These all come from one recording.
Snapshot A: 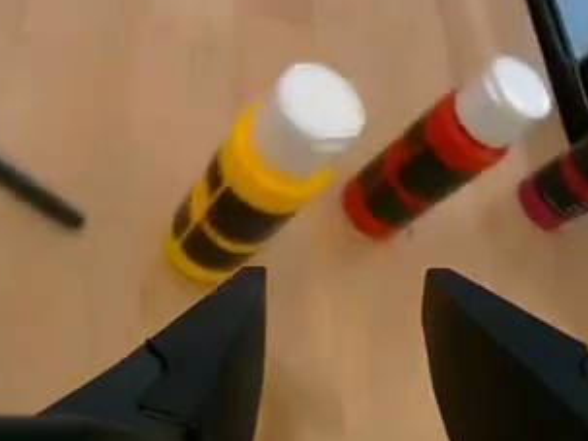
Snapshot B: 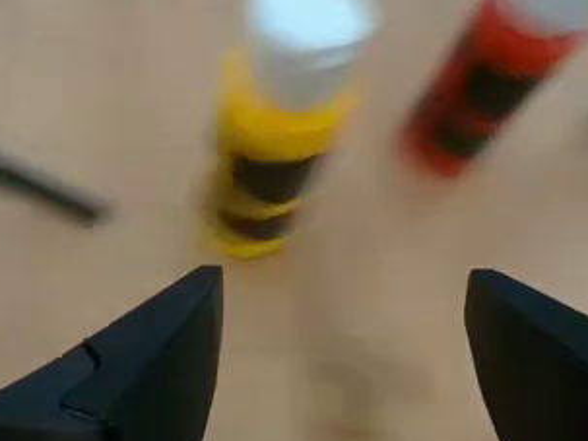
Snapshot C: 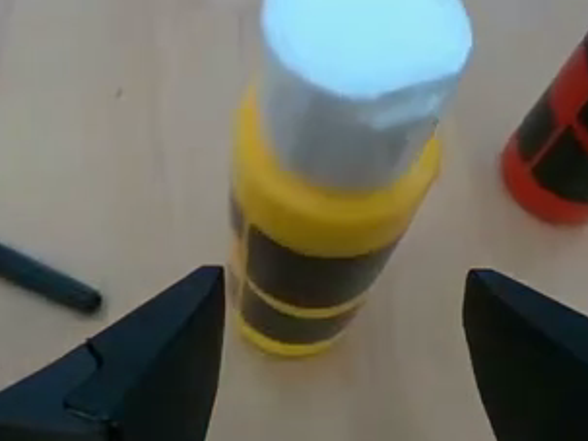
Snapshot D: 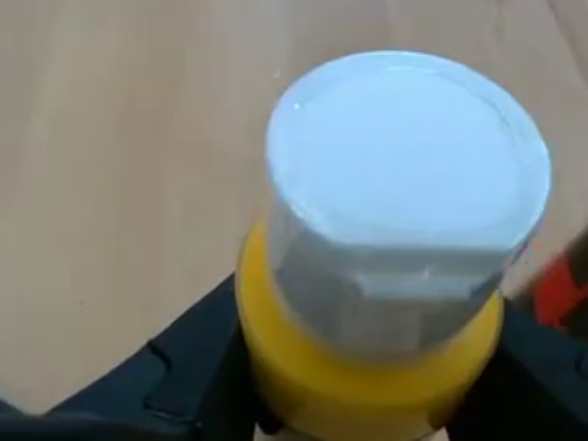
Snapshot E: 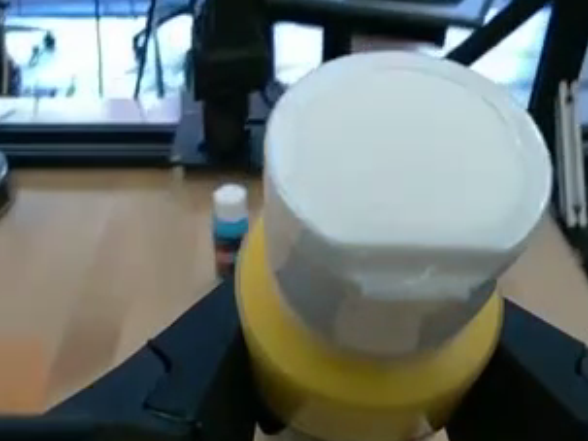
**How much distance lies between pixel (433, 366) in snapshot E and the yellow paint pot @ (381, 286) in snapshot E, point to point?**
2.2 centimetres

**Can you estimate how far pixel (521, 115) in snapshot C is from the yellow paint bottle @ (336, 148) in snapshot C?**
Just about 13.9 centimetres.

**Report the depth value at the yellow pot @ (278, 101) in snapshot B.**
Approximately 14.6 centimetres.

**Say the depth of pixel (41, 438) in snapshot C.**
Roughly 4.6 centimetres from the viewpoint.

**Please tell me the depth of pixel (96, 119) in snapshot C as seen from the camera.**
About 18.3 centimetres.

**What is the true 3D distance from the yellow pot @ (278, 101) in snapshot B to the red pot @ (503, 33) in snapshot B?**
About 8.3 centimetres.

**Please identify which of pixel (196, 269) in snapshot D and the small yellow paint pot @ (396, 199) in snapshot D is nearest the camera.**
It looks like the small yellow paint pot @ (396, 199) in snapshot D is nearer.

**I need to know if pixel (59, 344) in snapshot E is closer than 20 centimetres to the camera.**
No

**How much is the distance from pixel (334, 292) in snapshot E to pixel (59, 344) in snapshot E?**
Around 51.6 centimetres, point to point.

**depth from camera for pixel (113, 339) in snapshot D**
Roughly 17.7 centimetres from the viewpoint.

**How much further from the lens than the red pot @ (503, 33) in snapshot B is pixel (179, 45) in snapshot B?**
Around 6.4 centimetres deeper.

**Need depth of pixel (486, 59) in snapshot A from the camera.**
About 40.1 centimetres.

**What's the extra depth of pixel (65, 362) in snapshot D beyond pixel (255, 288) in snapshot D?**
Pixel (65, 362) in snapshot D sits 9.4 centimetres further back.

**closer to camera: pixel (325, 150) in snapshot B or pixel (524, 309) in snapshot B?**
The closer one is pixel (524, 309) in snapshot B.

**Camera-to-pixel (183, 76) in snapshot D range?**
23.8 centimetres from the camera.

